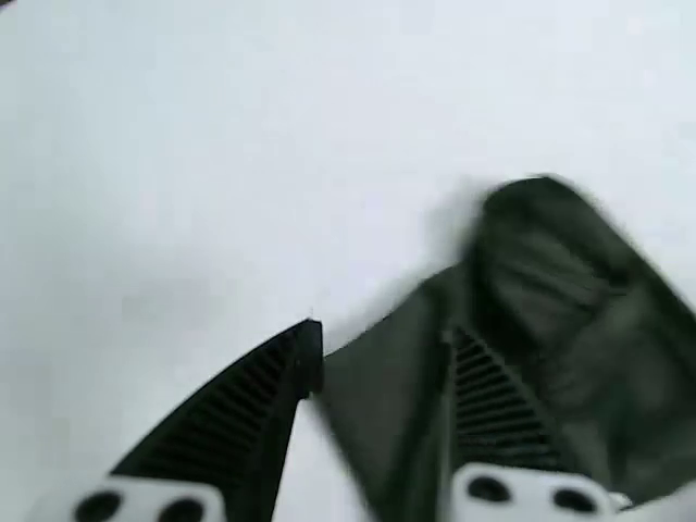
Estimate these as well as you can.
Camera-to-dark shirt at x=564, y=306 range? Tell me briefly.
Looks like 24.0 cm.
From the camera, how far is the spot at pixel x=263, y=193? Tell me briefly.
The depth is 27.3 cm.
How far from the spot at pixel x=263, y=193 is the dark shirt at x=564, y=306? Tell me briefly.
16.7 cm
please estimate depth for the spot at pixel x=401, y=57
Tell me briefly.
Approximately 26.3 cm.
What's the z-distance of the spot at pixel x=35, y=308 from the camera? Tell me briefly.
Estimated at 29.0 cm.
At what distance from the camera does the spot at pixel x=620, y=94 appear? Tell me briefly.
The spot at pixel x=620, y=94 sits about 24.7 cm away.
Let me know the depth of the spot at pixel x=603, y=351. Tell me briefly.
Its depth is about 23.8 cm.
